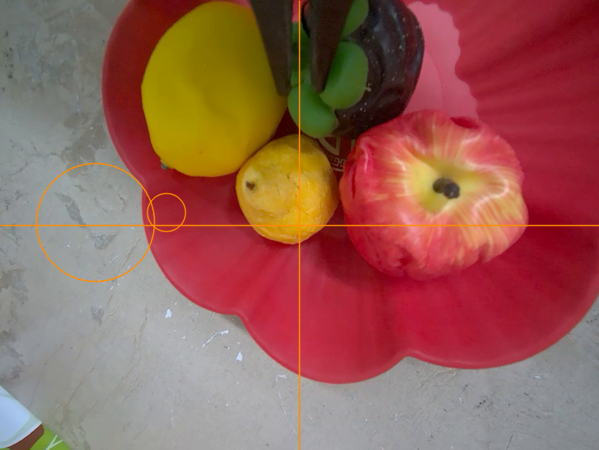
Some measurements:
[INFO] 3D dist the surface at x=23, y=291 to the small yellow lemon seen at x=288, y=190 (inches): 13.3
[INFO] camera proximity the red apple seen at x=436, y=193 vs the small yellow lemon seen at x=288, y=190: red apple
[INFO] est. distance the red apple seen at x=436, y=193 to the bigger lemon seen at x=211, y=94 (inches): 3.9
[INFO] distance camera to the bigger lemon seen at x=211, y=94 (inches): 4.5
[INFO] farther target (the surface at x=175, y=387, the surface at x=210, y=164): surface at x=175, y=387
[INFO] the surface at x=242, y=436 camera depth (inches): 8.8
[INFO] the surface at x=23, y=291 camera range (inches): 11.2
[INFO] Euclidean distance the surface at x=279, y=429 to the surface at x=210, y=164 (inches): 8.0
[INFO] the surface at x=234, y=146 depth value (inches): 5.0
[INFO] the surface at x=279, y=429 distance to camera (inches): 8.3
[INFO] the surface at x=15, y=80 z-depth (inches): 9.4
